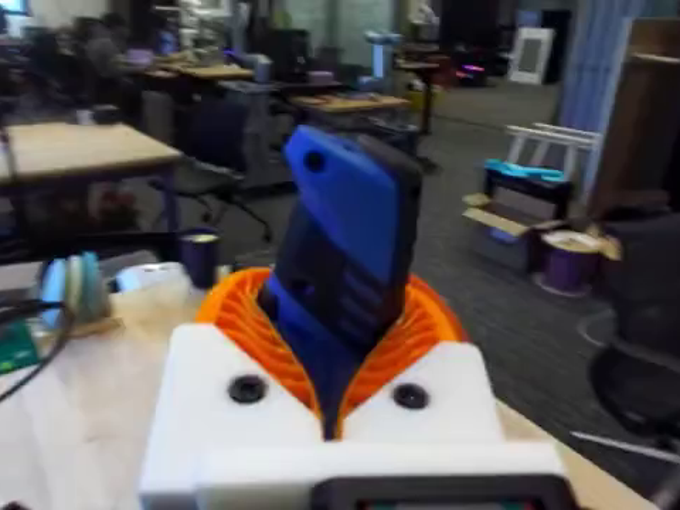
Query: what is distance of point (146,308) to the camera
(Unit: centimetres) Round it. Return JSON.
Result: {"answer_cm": 90}
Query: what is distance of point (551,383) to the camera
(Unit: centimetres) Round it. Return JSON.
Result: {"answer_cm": 224}
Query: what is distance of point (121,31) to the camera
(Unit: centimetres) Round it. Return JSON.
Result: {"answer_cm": 510}
